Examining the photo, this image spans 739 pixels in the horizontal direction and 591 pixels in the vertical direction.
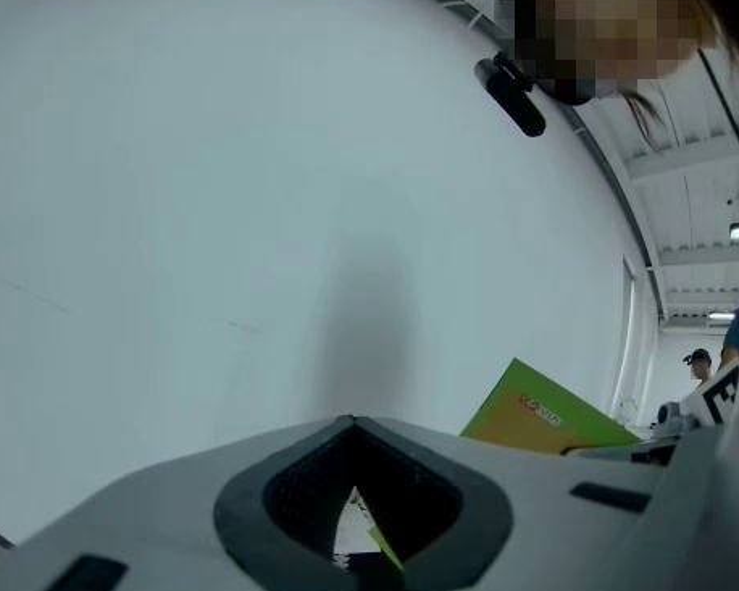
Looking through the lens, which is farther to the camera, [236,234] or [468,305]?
[468,305]

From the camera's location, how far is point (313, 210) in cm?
49.5

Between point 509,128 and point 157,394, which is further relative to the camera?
point 509,128

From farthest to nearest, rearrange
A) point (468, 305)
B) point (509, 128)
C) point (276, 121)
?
1. point (509, 128)
2. point (468, 305)
3. point (276, 121)

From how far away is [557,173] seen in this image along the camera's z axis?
3.350 feet

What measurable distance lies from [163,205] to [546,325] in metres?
1.252

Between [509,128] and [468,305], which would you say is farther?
[509,128]

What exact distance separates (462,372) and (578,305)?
89.2 centimetres

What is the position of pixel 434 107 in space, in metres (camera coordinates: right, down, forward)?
(0.220, -0.611, 0.669)

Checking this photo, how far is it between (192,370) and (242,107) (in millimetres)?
575

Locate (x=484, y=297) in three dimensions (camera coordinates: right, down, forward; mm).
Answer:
(349, 7, 705)

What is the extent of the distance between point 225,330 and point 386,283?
0.358 metres

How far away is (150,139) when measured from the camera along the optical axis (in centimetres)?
34.2

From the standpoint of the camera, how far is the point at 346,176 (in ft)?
1.736

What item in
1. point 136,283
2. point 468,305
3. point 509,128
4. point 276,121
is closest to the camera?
point 136,283

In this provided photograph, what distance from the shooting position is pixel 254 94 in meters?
0.436

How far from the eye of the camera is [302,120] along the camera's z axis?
487mm

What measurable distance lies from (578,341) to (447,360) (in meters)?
0.943

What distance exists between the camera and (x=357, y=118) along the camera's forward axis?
54.8 centimetres

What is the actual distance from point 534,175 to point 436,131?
572 millimetres

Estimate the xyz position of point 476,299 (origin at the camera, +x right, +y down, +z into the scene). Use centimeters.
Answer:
(31.5, 1.2, 68.9)

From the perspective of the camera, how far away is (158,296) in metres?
0.361

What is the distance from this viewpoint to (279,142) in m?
0.465
